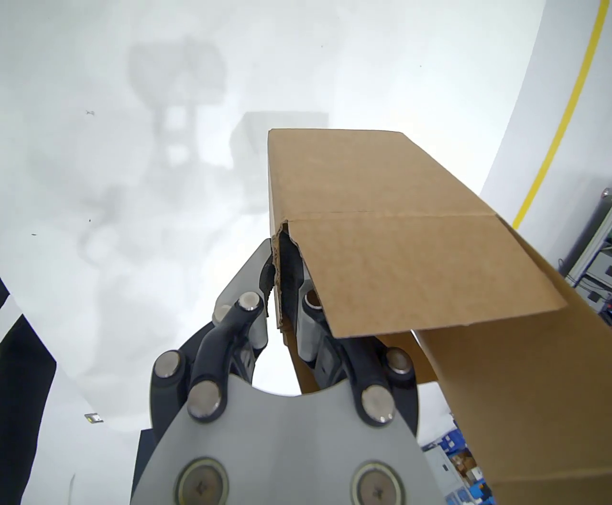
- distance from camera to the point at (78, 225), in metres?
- 0.202 m.
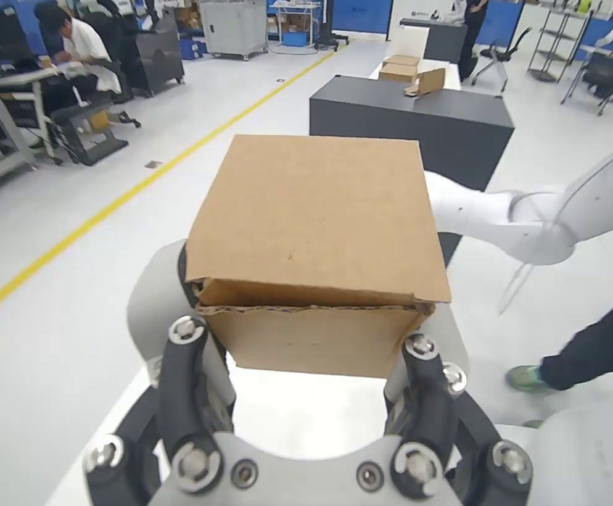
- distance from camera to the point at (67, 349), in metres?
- 1.315 m.
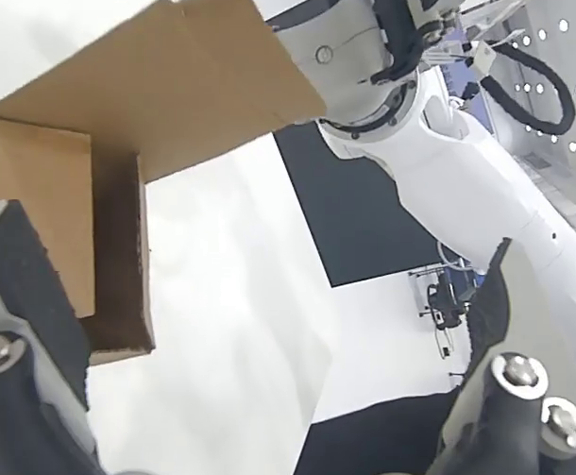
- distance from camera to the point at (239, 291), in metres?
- 0.439 m.
